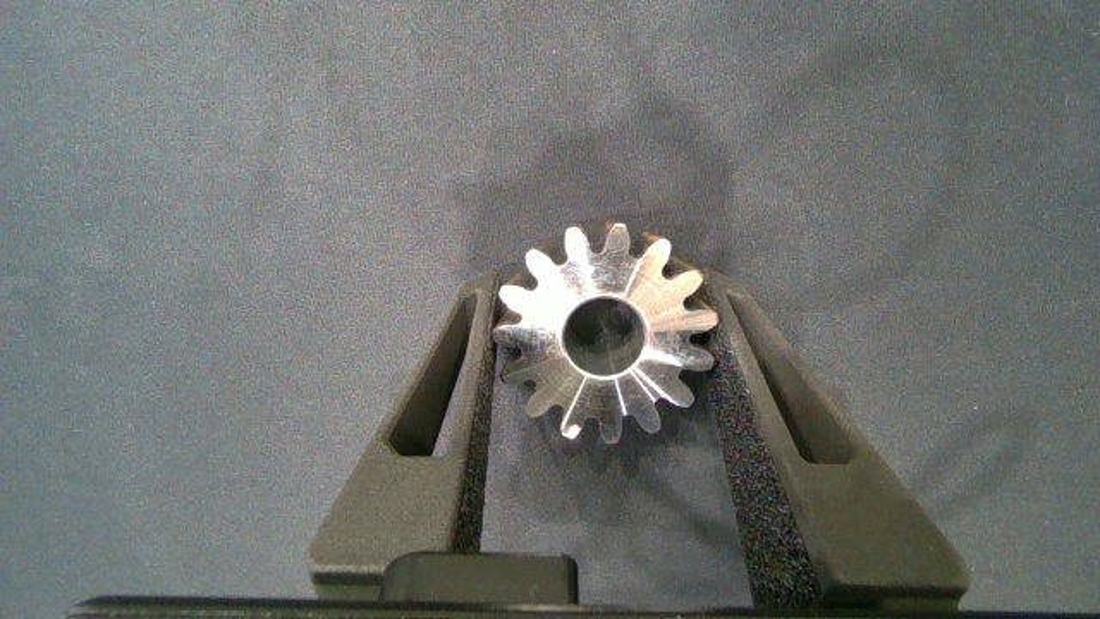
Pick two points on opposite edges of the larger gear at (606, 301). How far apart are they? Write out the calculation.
True size ≈ 3.6 cm
Opposite edges: (597, 421), (613, 224)
Apparent size = √((613 − 597)² + (421 − 224)²) = 198 px
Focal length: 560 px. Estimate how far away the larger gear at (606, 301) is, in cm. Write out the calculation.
Depth = focal length × true size / apparent size = 560 × 3.6 / 198 = 10.2 cm
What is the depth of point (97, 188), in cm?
13.1
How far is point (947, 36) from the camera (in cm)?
11.3
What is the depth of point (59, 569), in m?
0.155
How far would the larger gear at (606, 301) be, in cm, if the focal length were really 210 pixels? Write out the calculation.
Depth = focal length × true size / apparent size = 210 × 3.6 / 198 = 3.8 cm
